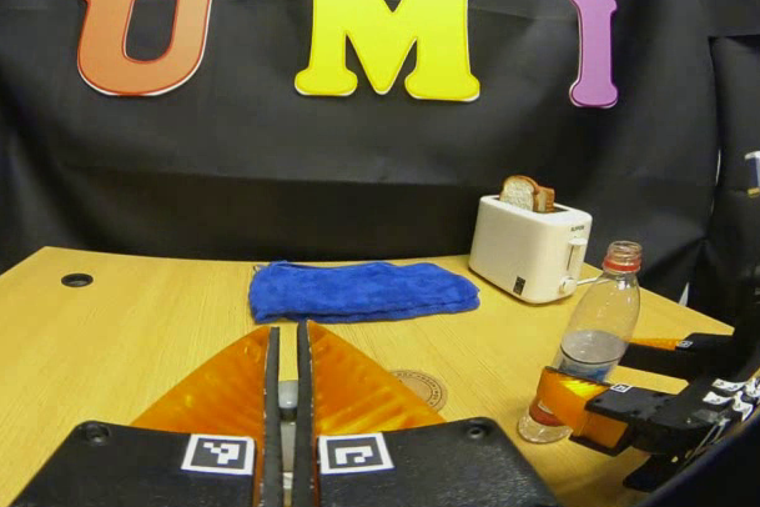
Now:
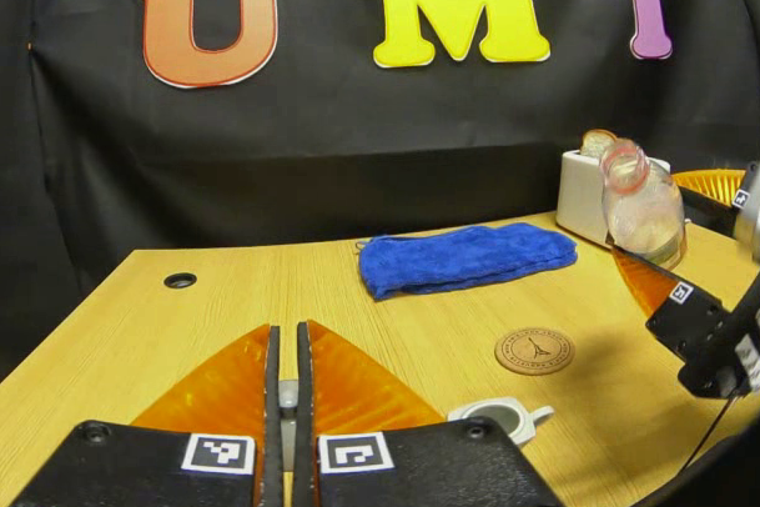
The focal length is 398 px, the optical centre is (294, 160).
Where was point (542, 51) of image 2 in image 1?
[470, 91]
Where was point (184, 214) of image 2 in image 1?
[94, 217]
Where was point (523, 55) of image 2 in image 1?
[449, 94]
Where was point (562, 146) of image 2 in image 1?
[480, 190]
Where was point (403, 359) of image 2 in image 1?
hidden
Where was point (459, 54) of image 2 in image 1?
[383, 87]
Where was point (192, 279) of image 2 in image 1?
[88, 280]
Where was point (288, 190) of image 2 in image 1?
[193, 206]
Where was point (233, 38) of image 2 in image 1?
[163, 50]
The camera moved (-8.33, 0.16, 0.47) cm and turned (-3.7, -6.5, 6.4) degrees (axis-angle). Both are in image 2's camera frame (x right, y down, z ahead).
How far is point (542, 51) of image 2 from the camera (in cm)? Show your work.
Match in image 1: (470, 91)
Lens distortion: too large to triangulate
Depth by eye: about 61.3 cm
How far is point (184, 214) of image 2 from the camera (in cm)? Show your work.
Match in image 1: (94, 217)
Lens distortion: too large to triangulate
Depth by eye: about 74.9 cm
